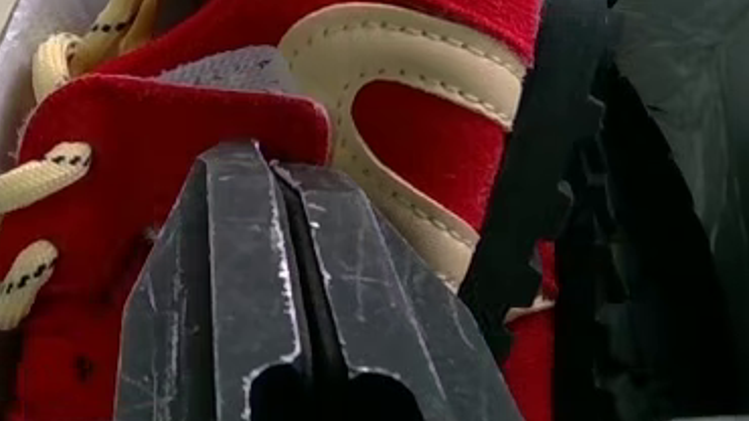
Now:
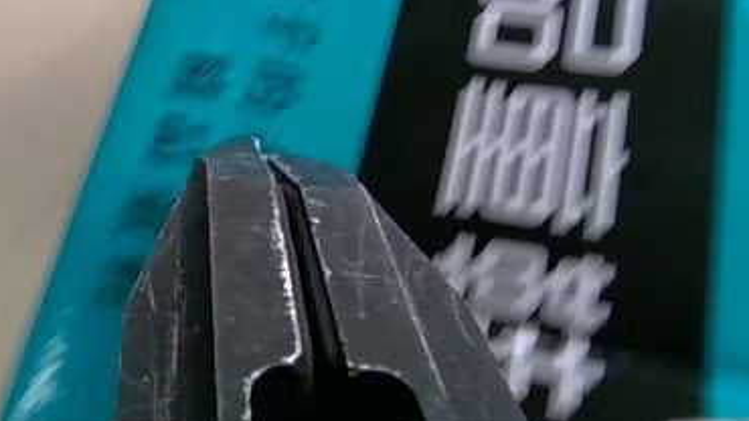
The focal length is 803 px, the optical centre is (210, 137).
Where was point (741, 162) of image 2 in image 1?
out of view
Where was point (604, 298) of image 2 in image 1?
moved
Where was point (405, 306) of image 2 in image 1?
on the gripper
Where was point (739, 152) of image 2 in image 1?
out of view
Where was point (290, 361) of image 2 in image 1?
on the gripper
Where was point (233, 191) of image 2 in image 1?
on the gripper
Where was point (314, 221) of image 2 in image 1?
on the gripper
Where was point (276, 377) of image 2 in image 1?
on the gripper
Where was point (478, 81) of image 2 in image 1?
out of view
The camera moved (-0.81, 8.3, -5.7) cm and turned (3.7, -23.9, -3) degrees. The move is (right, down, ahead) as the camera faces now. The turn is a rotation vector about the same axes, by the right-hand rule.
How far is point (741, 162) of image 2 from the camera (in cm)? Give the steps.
Same point in image 1: out of view, so can't triangulate
Depth by eye: about 10.6 cm
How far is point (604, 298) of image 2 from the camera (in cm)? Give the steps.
Same point in image 1: it moved, so can't triangulate
Depth by eye: about 10.1 cm
